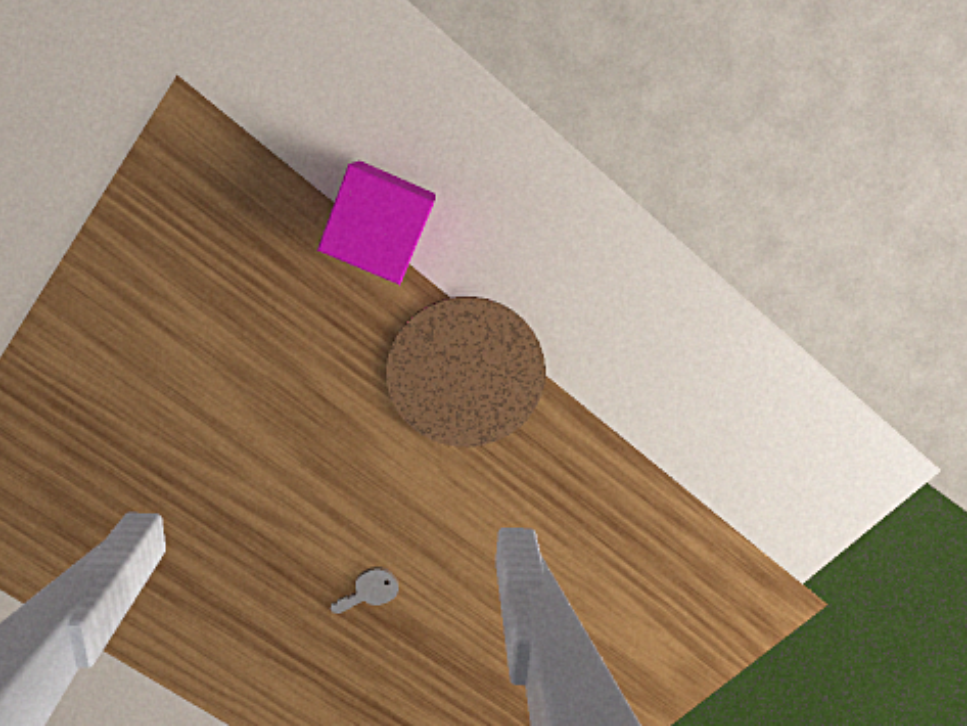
vertical offset, wrist-cam image, gripper line to the cube
No need to be exact.
up: 32 mm

To grab the coaster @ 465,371, do I steer left or right?
right

Along the direction of approach, how far does the key lie ahead of the tips? No need to be exact.
231 mm

Could you work out how far sideways the hand must move to line up with point 873,424? No need to be exact.
right: 274 mm

